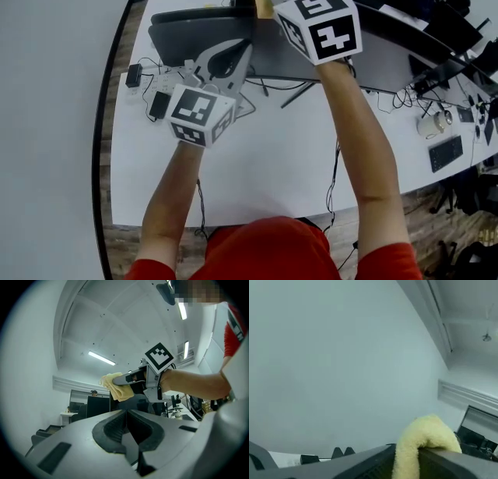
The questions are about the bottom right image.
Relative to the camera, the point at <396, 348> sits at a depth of 1.60 meters.
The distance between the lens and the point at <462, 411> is 2.38 meters.
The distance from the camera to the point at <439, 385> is 2.82 meters.
